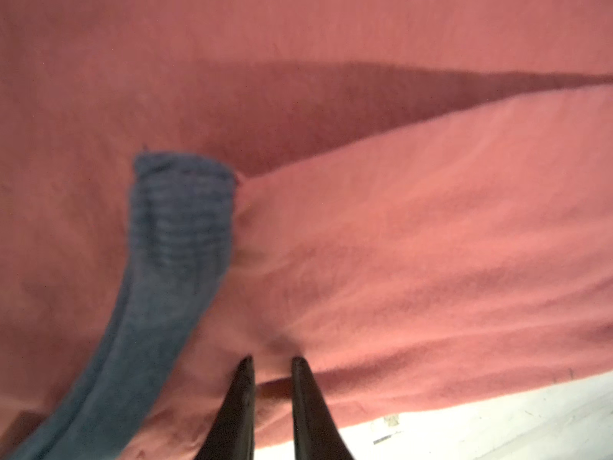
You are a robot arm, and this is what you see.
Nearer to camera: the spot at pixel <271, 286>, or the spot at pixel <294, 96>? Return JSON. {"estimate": "spot at pixel <294, 96>"}
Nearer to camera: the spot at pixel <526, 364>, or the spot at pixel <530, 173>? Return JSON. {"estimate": "spot at pixel <530, 173>"}
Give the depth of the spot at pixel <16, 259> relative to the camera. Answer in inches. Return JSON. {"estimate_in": 2.3}
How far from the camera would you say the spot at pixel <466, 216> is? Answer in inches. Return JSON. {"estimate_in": 3.3}
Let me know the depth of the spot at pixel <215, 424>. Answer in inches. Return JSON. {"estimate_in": 2.5}
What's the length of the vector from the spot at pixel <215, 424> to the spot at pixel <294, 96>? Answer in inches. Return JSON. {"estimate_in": 3.1}
